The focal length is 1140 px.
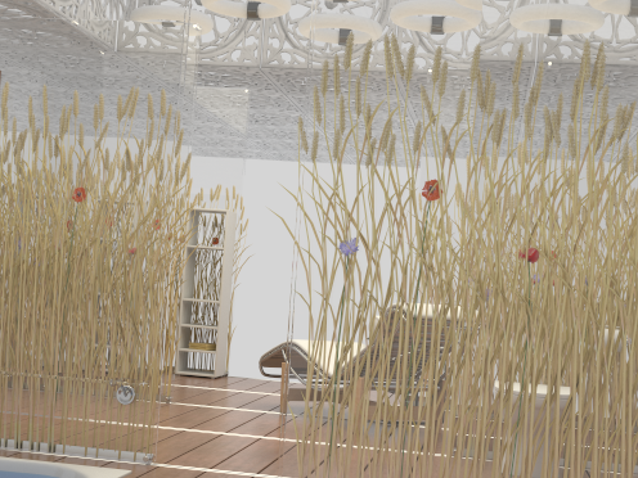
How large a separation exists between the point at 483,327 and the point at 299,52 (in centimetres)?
693

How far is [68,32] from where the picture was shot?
5300mm

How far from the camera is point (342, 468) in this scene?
3756 millimetres

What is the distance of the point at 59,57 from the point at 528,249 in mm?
2625

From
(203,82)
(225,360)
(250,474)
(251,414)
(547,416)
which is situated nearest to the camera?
(547,416)

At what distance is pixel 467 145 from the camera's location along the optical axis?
3751mm

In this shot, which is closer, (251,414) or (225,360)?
(251,414)

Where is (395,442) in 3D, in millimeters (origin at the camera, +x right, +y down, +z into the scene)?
(250, 667, 3736)

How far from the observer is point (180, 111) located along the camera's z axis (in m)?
5.27

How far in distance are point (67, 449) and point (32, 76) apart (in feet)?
5.72

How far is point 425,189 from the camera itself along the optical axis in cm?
376

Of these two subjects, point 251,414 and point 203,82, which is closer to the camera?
point 251,414

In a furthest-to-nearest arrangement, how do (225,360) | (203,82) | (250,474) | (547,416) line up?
(203,82), (225,360), (250,474), (547,416)

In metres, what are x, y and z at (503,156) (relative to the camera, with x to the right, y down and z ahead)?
(0.60, -0.27, 3.73)

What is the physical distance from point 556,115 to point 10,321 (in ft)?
9.21

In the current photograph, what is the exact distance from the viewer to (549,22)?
3.73 m

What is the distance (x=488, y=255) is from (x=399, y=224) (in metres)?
0.31

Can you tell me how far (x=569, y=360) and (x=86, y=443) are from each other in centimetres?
246

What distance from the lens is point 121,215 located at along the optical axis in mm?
5214

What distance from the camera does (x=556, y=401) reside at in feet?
12.0

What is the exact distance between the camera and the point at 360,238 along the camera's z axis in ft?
12.4

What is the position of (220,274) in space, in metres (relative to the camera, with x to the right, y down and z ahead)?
(-0.89, 0.32, 10.25)

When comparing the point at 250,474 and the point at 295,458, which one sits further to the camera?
the point at 250,474
